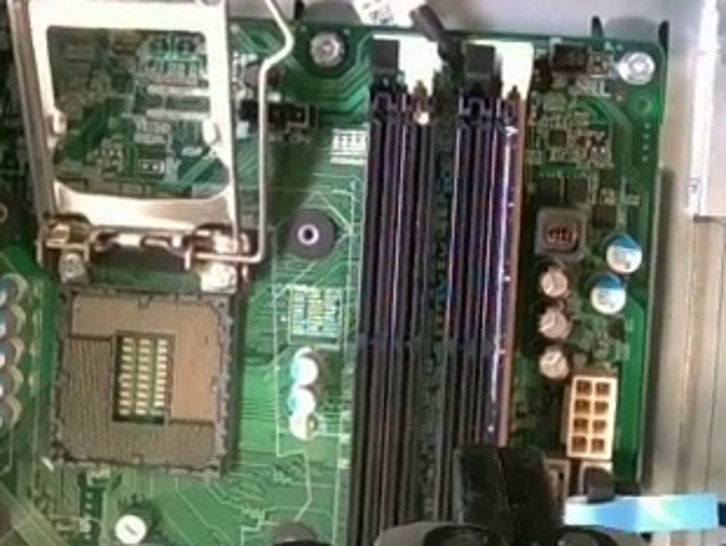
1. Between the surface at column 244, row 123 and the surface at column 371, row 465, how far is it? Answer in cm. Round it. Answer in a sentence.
A straight line from the surface at column 371, row 465 to the surface at column 244, row 123 would be 8 cm long.
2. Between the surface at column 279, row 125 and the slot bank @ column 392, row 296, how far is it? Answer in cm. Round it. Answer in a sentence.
A straight line from the slot bank @ column 392, row 296 to the surface at column 279, row 125 would be 5 cm long.
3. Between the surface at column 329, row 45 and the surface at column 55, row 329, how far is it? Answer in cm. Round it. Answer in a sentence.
A straight line from the surface at column 55, row 329 to the surface at column 329, row 45 would be 9 cm long.
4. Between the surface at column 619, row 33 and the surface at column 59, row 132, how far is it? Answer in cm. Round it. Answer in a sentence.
A straight line from the surface at column 59, row 132 to the surface at column 619, row 33 would be 13 cm long.
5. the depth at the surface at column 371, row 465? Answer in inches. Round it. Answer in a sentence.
Looking through the camera, the surface at column 371, row 465 is about 9 in away.
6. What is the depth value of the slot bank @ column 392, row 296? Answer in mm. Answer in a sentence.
Looking through the camera, the slot bank @ column 392, row 296 is about 213 mm away.
